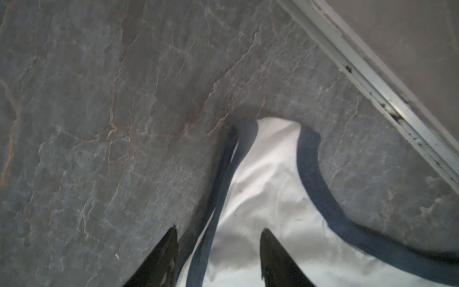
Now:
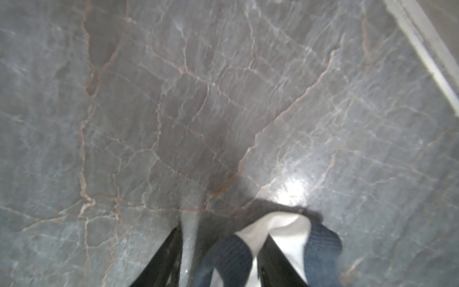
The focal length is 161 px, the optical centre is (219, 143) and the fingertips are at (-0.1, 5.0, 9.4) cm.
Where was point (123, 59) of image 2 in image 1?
[140, 41]
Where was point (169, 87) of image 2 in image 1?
[163, 56]
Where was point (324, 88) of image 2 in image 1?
[253, 55]
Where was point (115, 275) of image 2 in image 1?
[125, 183]
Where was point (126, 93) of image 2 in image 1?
[140, 60]
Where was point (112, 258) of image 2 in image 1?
[124, 170]
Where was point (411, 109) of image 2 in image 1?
[309, 66]
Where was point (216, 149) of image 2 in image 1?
[190, 94]
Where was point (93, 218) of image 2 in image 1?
[115, 139]
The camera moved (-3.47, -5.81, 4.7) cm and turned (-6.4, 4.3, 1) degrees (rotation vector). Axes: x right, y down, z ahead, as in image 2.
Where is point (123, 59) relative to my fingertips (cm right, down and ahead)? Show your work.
Match in image 1: (140, 41)
Lens distortion: small, but non-square pixels can throw off triangulation
Depth ≈ 7.5 cm
Right of the camera ≈ -4.4 cm
Down from the camera ≈ -3.7 cm
From the fingertips = (right, down, depth) - fingertips = (-4.4, -3.7, 7.5) - (-0.1, 5.0, 9.4) = (-4.3, -8.7, -1.9) cm
Is that point where the fingertips would close? no
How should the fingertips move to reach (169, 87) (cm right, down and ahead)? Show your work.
Match in image 1: (163, 56)
Lens distortion: small, but non-square pixels can throw off triangulation
Depth ≈ 7.8 cm
Right of the camera ≈ -2.4 cm
Down from the camera ≈ -2.5 cm
From the fingertips = (right, down, depth) - fingertips = (-2.4, -2.5, 7.8) - (-0.1, 5.0, 9.4) = (-2.3, -7.5, -1.6) cm
Is that point where the fingertips would close? no
